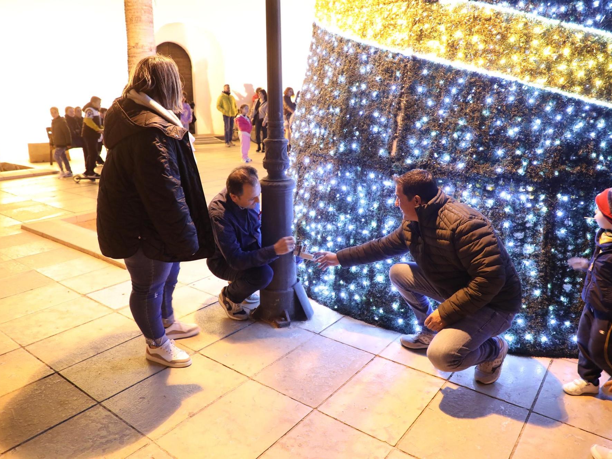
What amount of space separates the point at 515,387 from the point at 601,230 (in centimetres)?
104

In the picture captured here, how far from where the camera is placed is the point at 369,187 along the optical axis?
3.36m

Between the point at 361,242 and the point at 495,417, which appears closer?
the point at 495,417

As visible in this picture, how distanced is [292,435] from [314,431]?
0.11 meters

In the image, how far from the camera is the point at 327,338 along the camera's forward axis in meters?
3.25

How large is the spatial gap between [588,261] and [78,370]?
3247 millimetres

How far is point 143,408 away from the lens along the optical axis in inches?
99.0

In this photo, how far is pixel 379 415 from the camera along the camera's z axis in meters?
2.46

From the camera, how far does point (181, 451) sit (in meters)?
2.20

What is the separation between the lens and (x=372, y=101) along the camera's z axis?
3.32 m

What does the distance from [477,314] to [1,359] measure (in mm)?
3043

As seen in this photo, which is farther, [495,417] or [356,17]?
[356,17]

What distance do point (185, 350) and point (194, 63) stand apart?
15.5 m

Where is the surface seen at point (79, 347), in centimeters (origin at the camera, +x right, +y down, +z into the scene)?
(-159, 82, 313)

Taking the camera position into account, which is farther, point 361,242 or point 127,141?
point 361,242

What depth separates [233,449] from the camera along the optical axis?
2221 mm

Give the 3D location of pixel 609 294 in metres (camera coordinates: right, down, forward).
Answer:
(1.55, 0.33, 2.31)

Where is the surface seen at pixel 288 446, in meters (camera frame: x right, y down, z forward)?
(-0.09, 1.08, 2.24)

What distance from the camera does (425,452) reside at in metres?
2.19

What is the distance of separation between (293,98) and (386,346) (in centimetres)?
1041

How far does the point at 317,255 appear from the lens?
317 centimetres
